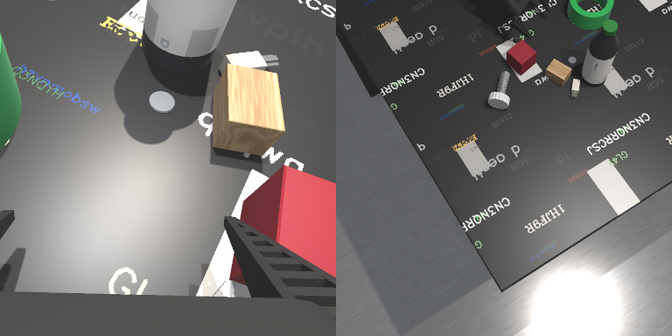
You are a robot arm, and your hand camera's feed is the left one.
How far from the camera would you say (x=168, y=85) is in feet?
0.739

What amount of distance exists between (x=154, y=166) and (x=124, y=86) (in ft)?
0.222

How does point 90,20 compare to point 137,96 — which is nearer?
point 137,96

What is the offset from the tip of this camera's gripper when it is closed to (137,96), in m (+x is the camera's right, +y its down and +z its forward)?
(-0.001, -0.074, 0.084)

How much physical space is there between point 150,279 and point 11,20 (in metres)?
0.217

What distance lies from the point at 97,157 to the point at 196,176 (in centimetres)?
6.3

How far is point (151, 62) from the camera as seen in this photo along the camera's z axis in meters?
0.233

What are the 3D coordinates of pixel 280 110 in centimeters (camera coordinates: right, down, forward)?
(7.0, -3.7, 19.3)

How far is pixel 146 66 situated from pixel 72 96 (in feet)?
0.205

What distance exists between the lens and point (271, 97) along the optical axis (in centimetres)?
19.7

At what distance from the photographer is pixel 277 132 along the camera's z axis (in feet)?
0.614

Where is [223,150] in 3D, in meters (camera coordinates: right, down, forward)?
(0.038, -0.012, 0.207)

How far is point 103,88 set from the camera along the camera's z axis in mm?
211

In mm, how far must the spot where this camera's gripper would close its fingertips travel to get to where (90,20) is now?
186

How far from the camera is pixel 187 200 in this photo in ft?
0.601

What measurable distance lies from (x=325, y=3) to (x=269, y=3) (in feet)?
0.221

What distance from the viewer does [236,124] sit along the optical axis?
0.183 metres

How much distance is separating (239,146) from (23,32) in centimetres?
18.1

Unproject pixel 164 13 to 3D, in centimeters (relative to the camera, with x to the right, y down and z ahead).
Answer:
(-0.2, -10.2, 19.8)

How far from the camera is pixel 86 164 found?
7.10 inches

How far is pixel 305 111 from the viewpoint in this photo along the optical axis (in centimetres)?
24.1
